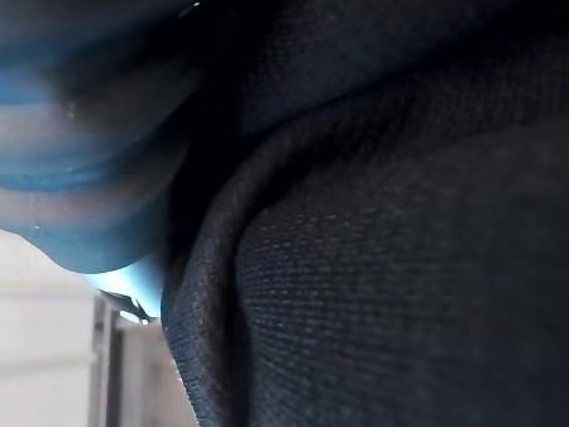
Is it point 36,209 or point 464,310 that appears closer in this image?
point 464,310

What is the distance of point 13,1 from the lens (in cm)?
3.5

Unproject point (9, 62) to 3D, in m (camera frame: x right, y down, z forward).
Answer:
(-0.028, -0.016, 0.039)

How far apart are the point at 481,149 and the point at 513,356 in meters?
0.02

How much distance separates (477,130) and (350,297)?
2.3 centimetres

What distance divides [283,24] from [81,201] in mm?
38

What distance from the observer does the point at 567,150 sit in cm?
3.8

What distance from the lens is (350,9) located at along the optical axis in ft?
0.17

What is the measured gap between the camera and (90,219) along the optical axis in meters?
0.06

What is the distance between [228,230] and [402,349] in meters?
0.03

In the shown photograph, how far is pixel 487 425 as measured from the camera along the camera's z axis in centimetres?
3.9

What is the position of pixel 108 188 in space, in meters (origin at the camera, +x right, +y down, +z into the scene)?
(-0.027, -0.004, 0.059)

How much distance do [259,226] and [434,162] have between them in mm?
22

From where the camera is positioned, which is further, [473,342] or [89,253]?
[89,253]

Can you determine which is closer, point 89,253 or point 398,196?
point 398,196

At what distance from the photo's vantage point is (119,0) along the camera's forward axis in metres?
0.04

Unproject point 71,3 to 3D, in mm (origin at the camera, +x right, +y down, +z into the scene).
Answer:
(-21, -21, 39)

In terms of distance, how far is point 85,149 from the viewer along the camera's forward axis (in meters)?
0.06

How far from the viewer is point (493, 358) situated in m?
0.04

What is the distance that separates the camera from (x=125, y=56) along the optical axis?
0.171ft
